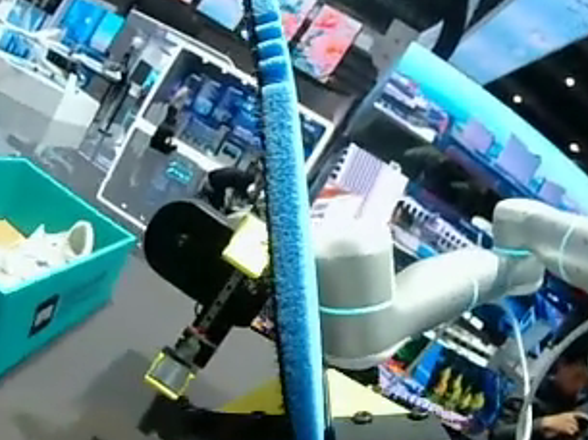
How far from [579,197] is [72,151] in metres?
5.618

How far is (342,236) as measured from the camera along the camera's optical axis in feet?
1.524

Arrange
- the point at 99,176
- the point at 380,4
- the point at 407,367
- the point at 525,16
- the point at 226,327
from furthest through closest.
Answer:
1. the point at 380,4
2. the point at 99,176
3. the point at 525,16
4. the point at 407,367
5. the point at 226,327

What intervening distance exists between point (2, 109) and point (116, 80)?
95.16 inches

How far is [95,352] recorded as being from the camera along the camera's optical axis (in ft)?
1.778

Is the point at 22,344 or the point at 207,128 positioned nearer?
the point at 22,344

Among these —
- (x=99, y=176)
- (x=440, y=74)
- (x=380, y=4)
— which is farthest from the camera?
(x=380, y=4)

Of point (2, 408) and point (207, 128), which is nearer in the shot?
point (2, 408)

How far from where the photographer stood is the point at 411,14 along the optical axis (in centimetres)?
548.0

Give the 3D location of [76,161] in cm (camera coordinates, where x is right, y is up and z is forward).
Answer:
(-293.8, 78.6, 489.4)

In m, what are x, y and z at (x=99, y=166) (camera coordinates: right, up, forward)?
(-2.738, 0.739, 5.236)

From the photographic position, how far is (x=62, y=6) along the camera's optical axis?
14.546ft

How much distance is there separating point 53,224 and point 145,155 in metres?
5.297

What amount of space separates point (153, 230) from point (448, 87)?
2896 mm

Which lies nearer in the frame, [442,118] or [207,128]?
[442,118]

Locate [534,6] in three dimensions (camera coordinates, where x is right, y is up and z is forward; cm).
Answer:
(225.4, 207.4, 302.0)

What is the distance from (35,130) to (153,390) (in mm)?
4727

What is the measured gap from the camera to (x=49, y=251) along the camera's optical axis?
50.5 cm

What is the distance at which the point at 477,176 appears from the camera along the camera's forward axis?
9.503ft

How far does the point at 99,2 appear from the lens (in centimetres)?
552.8

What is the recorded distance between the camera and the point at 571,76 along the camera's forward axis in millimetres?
4131

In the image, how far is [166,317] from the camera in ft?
2.565

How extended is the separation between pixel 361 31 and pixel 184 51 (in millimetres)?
2870
